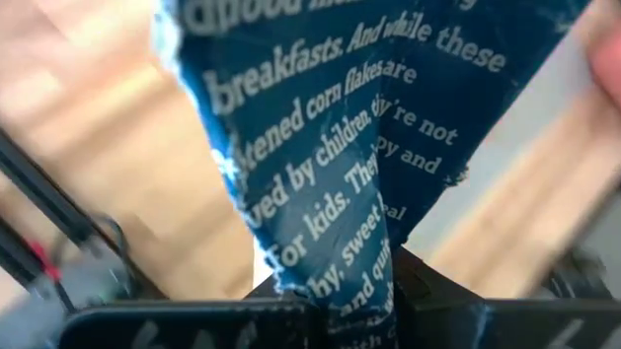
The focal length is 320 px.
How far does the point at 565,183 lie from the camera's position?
0.498m

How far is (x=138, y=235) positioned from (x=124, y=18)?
23.2 centimetres

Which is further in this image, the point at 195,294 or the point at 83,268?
the point at 195,294

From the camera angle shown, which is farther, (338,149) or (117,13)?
(117,13)

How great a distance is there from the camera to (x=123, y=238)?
0.332 m

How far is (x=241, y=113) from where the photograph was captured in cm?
5.0

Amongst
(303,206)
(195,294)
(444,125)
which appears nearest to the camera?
(303,206)

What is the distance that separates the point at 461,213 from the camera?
1.457 ft

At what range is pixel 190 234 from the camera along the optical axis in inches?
13.87

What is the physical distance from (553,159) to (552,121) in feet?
0.196

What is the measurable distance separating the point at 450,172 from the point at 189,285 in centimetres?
33.0

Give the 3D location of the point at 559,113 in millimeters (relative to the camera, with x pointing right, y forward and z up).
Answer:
(398, 503, 97)

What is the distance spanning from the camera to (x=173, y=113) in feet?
1.156

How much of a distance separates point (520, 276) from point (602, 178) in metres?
0.233

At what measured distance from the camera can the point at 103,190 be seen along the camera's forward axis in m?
0.332

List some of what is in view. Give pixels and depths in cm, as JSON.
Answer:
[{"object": "cereal box", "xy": [363, 279], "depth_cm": 6.4}]

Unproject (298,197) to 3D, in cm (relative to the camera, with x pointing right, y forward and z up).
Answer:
(-0.2, 6.0, -0.4)

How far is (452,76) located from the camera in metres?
0.092
